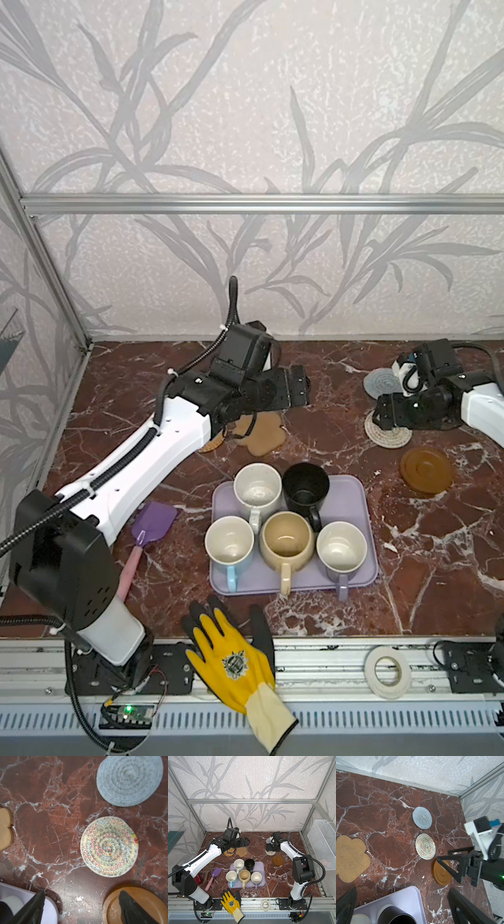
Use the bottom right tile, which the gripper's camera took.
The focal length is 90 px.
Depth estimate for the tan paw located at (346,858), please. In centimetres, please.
23.6 centimetres.
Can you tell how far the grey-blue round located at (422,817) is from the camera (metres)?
About 0.446 metres.
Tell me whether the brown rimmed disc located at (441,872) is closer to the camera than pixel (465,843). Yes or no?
Yes.
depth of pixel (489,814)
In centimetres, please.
About 64.6 centimetres from the camera.
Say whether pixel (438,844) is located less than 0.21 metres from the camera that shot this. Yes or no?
No.
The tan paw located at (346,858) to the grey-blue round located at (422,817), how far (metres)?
approx 0.336 metres
